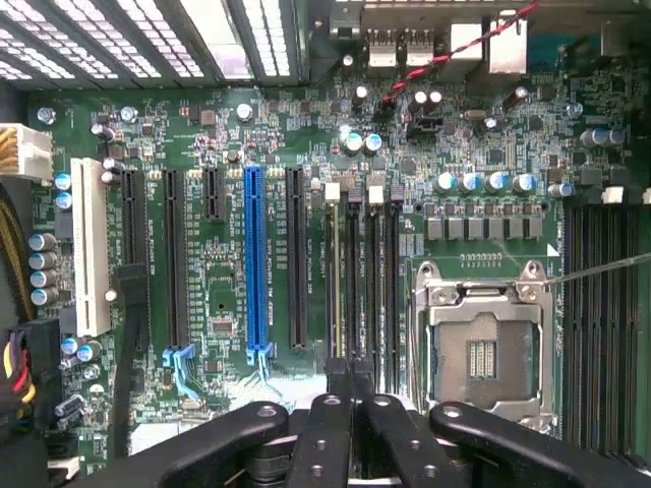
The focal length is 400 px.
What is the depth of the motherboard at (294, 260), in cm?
20.5
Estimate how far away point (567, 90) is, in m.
0.207
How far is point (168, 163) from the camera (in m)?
0.204
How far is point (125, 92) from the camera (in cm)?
20.3
